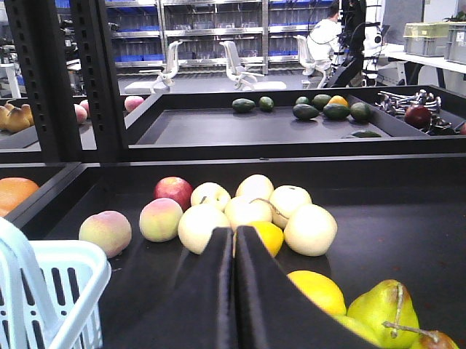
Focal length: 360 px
For alignment with the basket at x=54, y=281, the direction of travel is left.
In the wrist camera image, pointing straight at the basket at x=54, y=281 requires the gripper to move down.
